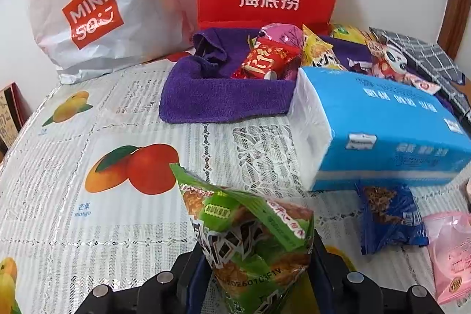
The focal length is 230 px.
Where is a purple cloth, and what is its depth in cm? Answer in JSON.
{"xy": [199, 92], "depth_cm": 17.5}
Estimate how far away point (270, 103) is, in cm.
19.1
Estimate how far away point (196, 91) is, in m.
0.17
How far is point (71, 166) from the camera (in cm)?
15.0
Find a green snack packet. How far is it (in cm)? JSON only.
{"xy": [256, 240], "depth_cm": 7.8}
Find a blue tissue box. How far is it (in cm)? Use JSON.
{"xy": [370, 130], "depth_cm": 11.5}
